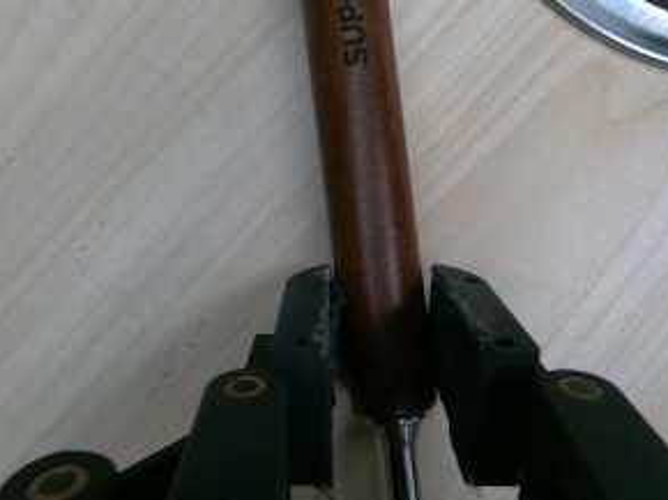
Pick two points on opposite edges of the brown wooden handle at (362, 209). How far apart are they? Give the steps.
Real span ~ 1.5 cm
Opposite edges: (327, 214), (411, 203)
Span in pixels = sqrt((411 - 327)**2 + (214 - 203)**2) = 85 px
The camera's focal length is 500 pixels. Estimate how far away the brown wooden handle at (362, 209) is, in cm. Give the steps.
Depth = focal length * real span / span in pixels = 500 * 1.5 / 85 = 8.8 cm
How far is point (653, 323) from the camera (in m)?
0.115
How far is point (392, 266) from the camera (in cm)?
8.8
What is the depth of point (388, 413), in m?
0.088
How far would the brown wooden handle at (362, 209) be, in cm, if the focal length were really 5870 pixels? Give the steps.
Depth = focal length * real span / span in pixels = 5870 * 1.5 / 85 = 103.6 cm
